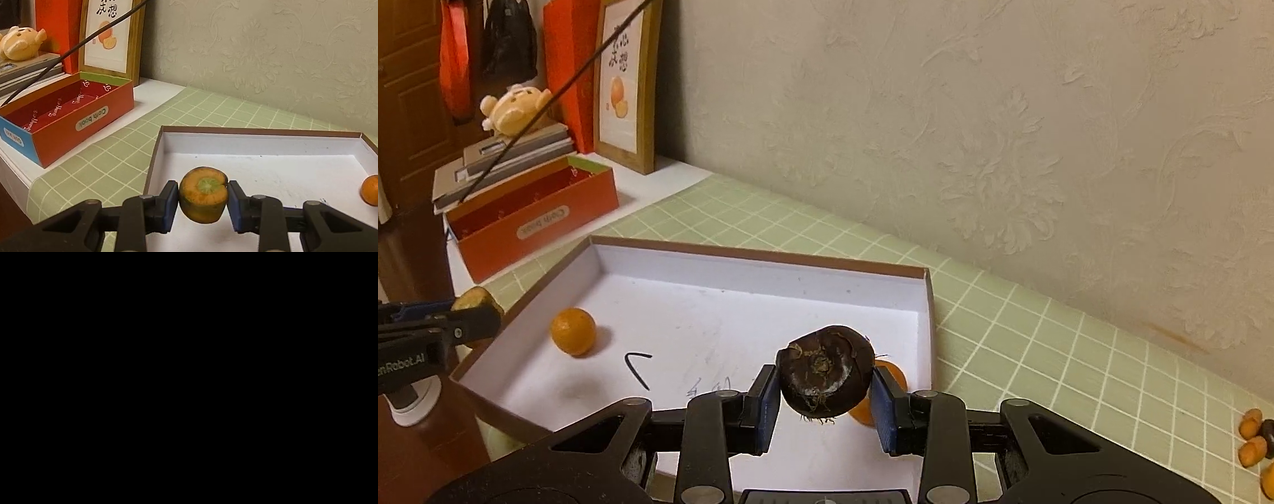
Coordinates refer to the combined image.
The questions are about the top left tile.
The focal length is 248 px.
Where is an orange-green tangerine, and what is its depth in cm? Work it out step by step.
Pixel: (204, 194)
Edges: (204, 166), (204, 224)
Size in the image = 224 − 166 = 58 px
True size ≈ 3.6 cm
Distance from the camera = focal length × true size ÷ size in the image = 248 × 3.6 ÷ 58 = 15.4 cm
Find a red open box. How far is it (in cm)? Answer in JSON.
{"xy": [76, 114], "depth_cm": 34.7}
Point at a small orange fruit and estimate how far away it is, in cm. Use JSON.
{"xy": [375, 189], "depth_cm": 25.7}
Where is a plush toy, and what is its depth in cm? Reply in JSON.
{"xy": [18, 41], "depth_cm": 57.4}
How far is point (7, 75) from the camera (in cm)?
52.8
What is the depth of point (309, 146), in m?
0.362
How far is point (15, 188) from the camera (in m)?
0.352
